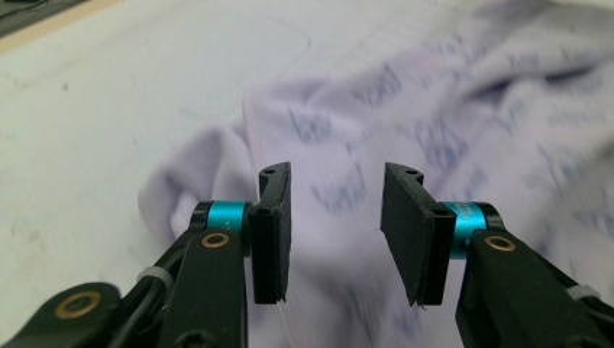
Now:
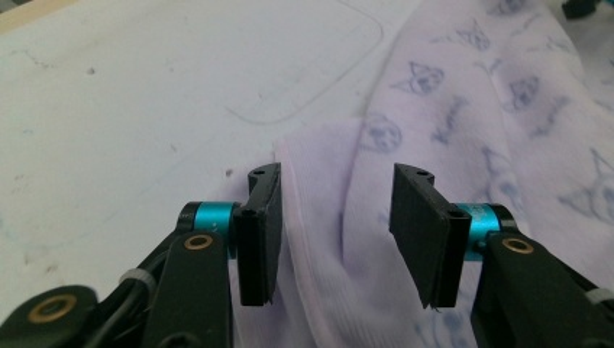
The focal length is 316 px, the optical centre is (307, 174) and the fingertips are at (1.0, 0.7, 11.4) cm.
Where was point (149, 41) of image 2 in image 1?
[115, 61]
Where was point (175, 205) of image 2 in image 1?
[137, 183]
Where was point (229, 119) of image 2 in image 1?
[182, 117]
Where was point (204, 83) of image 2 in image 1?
[162, 91]
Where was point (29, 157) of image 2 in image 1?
[13, 156]
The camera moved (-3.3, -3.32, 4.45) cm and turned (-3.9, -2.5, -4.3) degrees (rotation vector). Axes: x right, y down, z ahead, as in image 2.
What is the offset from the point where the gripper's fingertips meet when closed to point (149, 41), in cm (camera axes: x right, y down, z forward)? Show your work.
In image 1: (115, 61)
Lens distortion: small
Without the rotation = (115, 61) rotated by (3.9, 2.5, 4.3) degrees = (138, 25)
Parallax in y = 25 - 41 = -16 px
Pixels from centre = 25 - 174 = -149 px
Depth = (focal length * move down - pixels from centre * move ahead) / parallax = (316 * (-3.32) - (-149) * 4.45) / (-16) = (-1049.12 - (-663.05)) / (-16) = -386.07 / (-16) = 24.1 cm
Right of the camera: about -12.1 cm
Down from the camera: about -10.3 cm
Offset = (right, down, depth) - fingertips = (-12.1, -10.3, 24.1) - (1.0, 0.7, 11.4) = (-13.1, -11.0, 12.7) cm
If I closed now, would that point be between the fingertips? no
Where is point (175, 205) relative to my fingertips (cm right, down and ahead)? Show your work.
In image 1: (137, 183)
Lens distortion: small
Without the rotation = (137, 183) rotated by (3.9, 2.5, 4.3) degrees = (155, 150)
Parallax in y = 150 - 205 = -55 px
Pixels from centre = 150 - 174 = -24 px
Depth = (focal length * move down - pixels from centre * move ahead) / parallax = (316 * (-3.32) - (-24) * 4.45) / (-55) = (-1049.12 - (-106.8)) / (-55) = -942.32 / (-55) = 17.1 cm
Right of the camera = (x - centre x) * depth / focal length = (175 - 307) * 17.1 / 316 = -7.1 cm
Down from the camera = (y - centre y) * depth / focal length = (205 - 174) * 17.1 / 316 = 1.7 cm
Offset = (right, down, depth) - fingertips = (-7.1, 1.7, 17.1) - (1.0, 0.7, 11.4) = (-8.1, 1.0, 5.7) cm
If I closed now, would that point be between the fingertips? no
